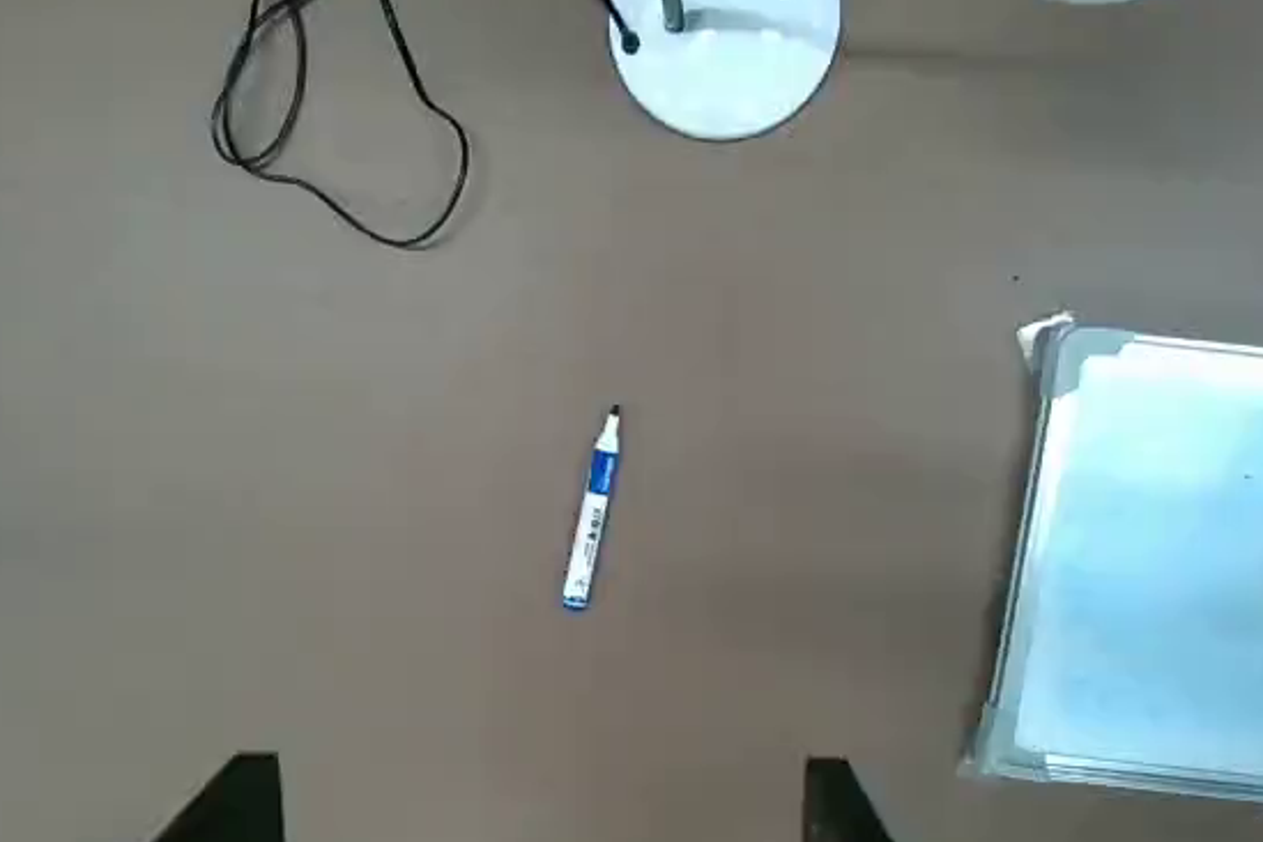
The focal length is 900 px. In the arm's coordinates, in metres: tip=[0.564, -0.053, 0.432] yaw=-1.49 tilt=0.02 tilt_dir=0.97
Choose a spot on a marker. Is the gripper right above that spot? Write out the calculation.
Marker: at (592, 514)
Spot straight below the gripper: (604, 486)
Offset right in the image ≈ -0.007 m
Offset up in the image ≈ -0.017 m
Image right, in the arm's axes = (cos(yaw), sin(yaw)) = (cos(-1.49), sin(-1.49)) = (0.081, -0.997)
Image up, in the arm's axes = (-sin(yaw), cos(yaw)) = (0.997, 0.081)
Move = offset right × image right + offset up × image up = -0.007 × (0.081, -0.997) + (-0.017) × (0.997, 0.081) = (-0.018, 0.006) m
New position = tip + move = (0.564, -0.053) + (-0.018, 0.006) = (0.546, -0.047) m
Distance to move = √((-0.018)² + 0.006²) = 0.019 m
Lined up (within 0.02 m)? 0.019 < 0.02, so yes
